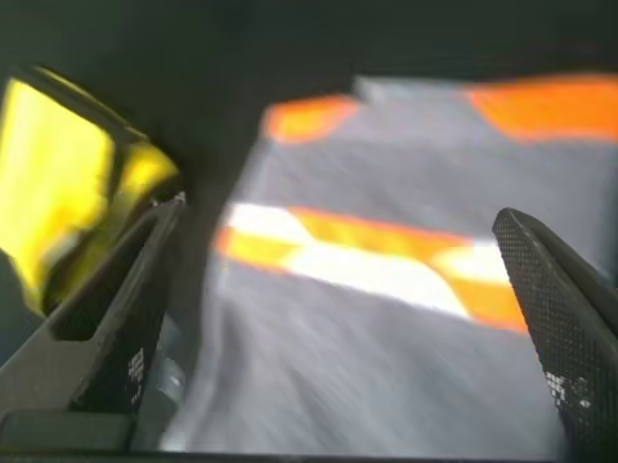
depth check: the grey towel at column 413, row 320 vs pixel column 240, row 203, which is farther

pixel column 240, row 203

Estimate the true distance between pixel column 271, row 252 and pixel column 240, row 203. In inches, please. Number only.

1.5

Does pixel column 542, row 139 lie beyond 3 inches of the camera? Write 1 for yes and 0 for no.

1

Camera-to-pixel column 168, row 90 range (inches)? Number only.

11.6

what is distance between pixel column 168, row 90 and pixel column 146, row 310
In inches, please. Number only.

9.6

